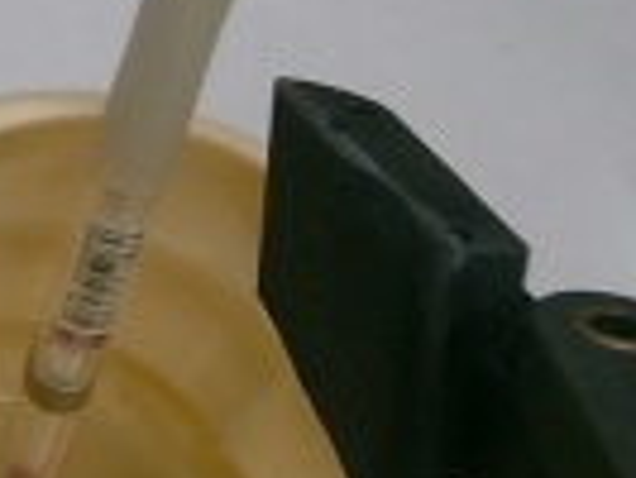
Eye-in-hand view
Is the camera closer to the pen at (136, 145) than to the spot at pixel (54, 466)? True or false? True
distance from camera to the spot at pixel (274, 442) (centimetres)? Roughly 18 centimetres.
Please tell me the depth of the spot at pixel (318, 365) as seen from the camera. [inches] That's 4 inches.
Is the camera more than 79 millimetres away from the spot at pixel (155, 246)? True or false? True
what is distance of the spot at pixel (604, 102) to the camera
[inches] Looks like 15 inches.
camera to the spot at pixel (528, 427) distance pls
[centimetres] Looks like 8 centimetres.
